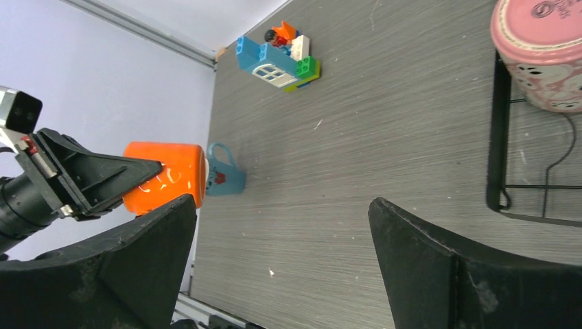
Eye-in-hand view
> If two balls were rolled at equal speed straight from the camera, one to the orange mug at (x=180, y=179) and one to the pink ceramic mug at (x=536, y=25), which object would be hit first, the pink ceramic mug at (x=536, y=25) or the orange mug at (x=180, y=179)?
the pink ceramic mug
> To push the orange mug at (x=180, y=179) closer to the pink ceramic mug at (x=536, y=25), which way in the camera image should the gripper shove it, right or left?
right
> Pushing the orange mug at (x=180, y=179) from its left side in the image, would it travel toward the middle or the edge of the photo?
the middle
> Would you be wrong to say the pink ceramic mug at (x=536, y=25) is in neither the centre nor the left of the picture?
no
